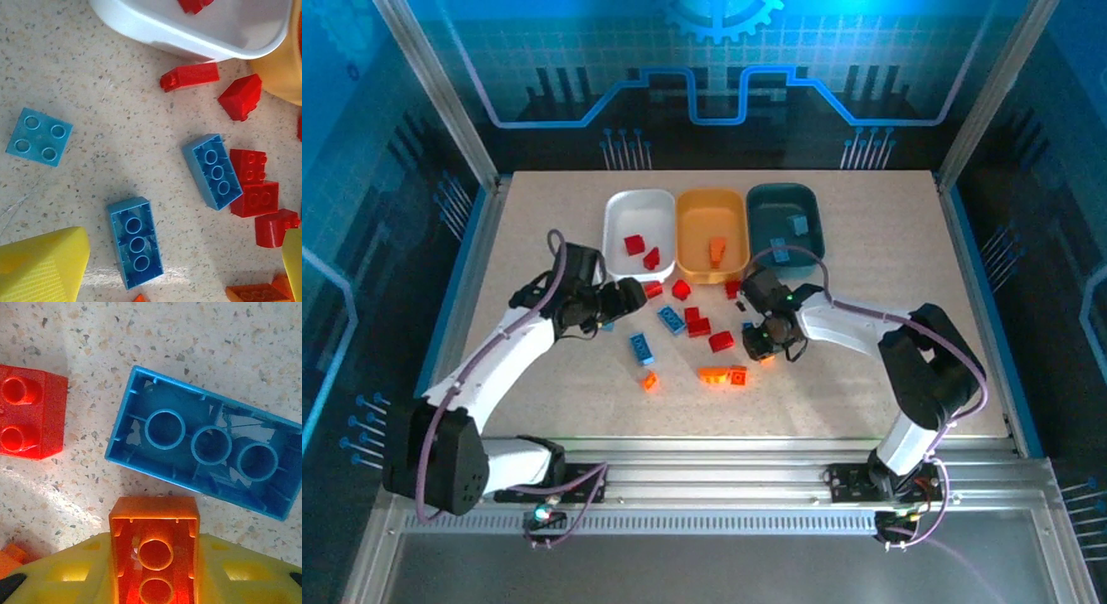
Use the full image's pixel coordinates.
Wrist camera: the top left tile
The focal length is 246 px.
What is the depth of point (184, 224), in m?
0.233
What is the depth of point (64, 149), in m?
0.167
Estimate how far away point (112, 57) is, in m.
0.196
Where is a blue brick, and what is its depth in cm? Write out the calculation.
Position in the image: (135, 241)
Endpoints: (127, 198), (144, 283)
Span in the image = sqrt((144 - 127)**2 + (283 - 198)**2) = 87 px
Physical span ~ 6.8 cm
Distance from the camera = focal length * physical span / span in the image = 246 * 6.8 / 87 = 19.2 cm
